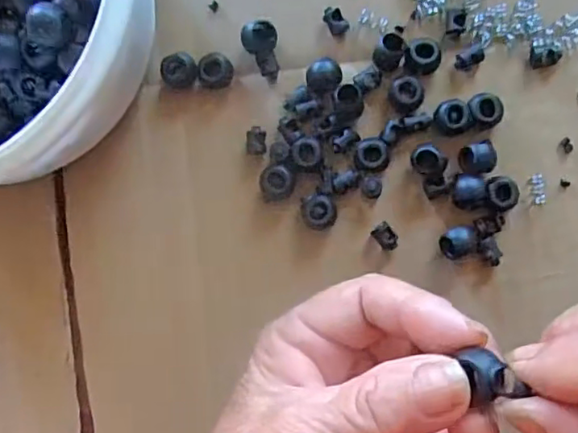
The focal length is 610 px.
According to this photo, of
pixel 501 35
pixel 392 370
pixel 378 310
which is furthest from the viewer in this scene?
pixel 501 35

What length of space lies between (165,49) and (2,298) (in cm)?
13.6

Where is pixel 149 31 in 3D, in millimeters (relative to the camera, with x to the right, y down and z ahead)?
(-60, -80, 264)

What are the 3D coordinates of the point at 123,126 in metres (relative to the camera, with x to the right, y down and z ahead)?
(-0.074, -0.041, 0.277)

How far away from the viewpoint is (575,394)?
0.471 ft

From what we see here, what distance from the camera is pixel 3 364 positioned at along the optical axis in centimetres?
28.3

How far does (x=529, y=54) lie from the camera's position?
0.262m

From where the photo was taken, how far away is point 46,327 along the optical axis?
282 millimetres

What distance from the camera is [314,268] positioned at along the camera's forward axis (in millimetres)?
270

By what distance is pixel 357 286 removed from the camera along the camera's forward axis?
0.663ft

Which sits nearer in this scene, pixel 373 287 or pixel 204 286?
pixel 373 287

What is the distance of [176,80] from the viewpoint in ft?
0.889

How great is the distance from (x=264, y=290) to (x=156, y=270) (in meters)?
0.051

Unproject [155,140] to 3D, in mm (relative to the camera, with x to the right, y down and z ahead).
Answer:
(-60, -34, 277)

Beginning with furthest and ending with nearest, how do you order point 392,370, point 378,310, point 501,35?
point 501,35, point 378,310, point 392,370

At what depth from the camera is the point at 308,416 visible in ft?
0.581

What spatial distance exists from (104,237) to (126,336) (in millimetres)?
46

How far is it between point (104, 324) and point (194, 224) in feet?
0.205

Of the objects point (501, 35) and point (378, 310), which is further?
point (501, 35)

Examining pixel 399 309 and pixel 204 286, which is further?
pixel 204 286

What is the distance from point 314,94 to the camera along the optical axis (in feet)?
0.872

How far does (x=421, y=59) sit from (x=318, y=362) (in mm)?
137

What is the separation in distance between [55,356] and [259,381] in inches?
4.89
